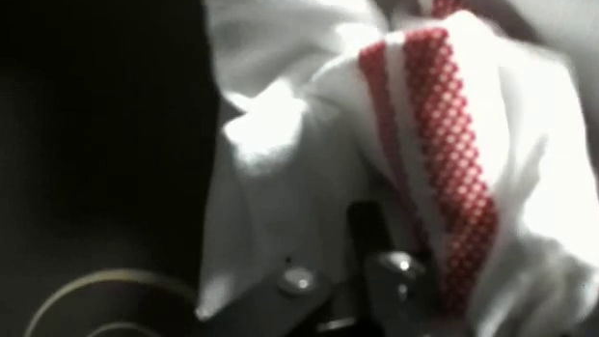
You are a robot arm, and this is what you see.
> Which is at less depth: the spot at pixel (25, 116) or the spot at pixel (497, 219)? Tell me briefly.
Going with the spot at pixel (497, 219).
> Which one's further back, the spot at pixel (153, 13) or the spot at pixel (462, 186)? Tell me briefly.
The spot at pixel (153, 13) is the more distant one.
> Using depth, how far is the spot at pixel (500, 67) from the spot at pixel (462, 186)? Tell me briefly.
Just about 23 millimetres.
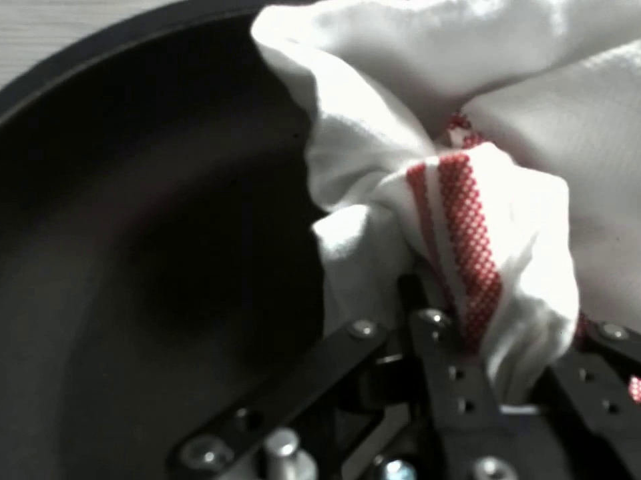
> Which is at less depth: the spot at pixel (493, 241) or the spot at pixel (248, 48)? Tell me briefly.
Going with the spot at pixel (493, 241).
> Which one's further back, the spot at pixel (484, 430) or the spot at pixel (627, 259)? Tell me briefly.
The spot at pixel (627, 259) is the more distant one.
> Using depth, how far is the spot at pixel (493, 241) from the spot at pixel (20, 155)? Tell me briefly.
Just about 146 millimetres.
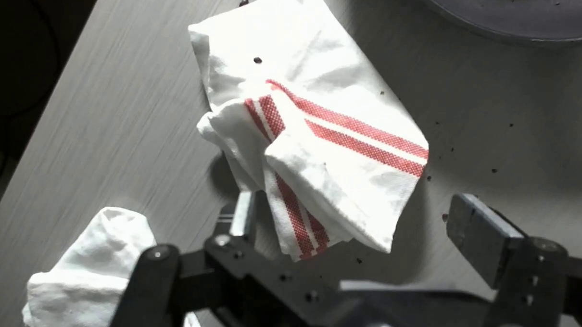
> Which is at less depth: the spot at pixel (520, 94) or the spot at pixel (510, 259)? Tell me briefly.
Going with the spot at pixel (510, 259).
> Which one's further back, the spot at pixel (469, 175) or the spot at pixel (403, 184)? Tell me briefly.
The spot at pixel (469, 175) is the more distant one.
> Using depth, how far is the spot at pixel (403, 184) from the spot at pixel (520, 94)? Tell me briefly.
Just about 136 millimetres.
